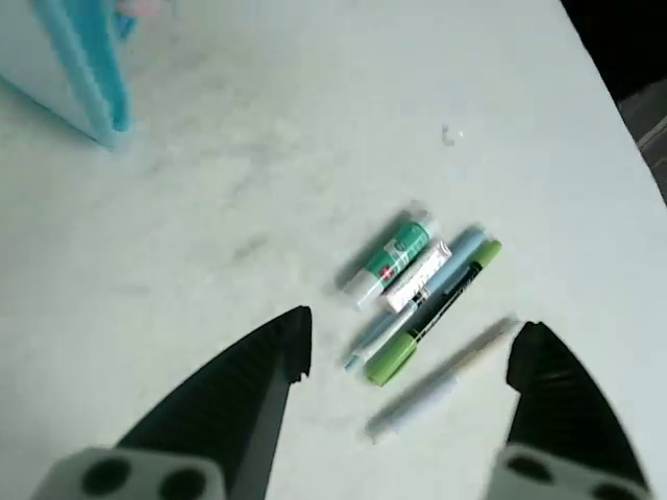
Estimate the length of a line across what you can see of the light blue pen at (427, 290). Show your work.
True span ≈ 14.0 cm
Endpoints: (352, 369), (484, 232)
Apparent span = √((484 - 352)² + (369 - 232)²) = 190 px
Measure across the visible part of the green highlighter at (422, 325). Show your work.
True span ≈ 14.1 cm
Endpoints: (369, 380), (501, 245)
Apparent span = √((501 - 369)² + (380 - 245)²) = 189 px
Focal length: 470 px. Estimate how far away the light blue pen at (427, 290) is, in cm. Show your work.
Depth = focal length × true span / apparent span = 470 × 14.0 / 190 = 34.6 cm
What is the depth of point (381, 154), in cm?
33.2
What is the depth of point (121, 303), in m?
0.27
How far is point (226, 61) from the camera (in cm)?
29.4
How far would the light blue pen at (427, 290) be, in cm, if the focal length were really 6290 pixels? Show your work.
Depth = focal length × true span / apparent span = 6290 × 14.0 / 190 = 463.5 cm
